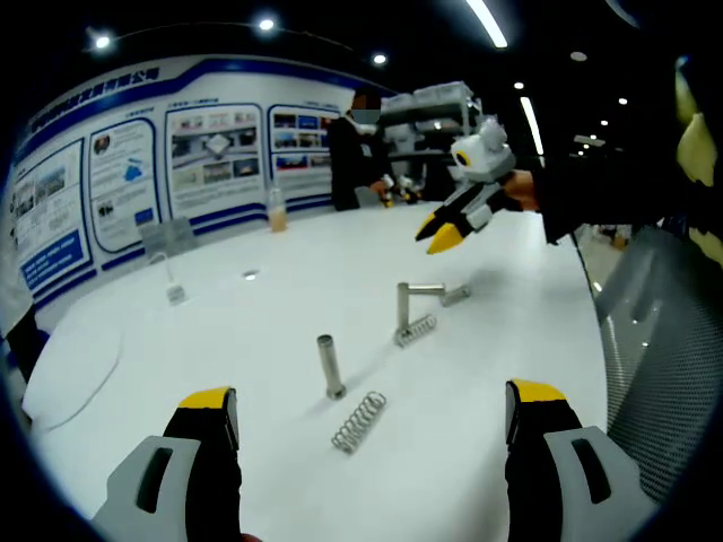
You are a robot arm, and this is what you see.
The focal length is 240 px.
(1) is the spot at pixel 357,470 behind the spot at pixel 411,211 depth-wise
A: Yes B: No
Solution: B: No
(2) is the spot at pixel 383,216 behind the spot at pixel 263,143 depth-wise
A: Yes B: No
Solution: B: No
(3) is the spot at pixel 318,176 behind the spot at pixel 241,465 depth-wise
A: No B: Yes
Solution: B: Yes
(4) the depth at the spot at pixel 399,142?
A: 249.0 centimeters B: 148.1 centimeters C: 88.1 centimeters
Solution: A: 249.0 centimeters
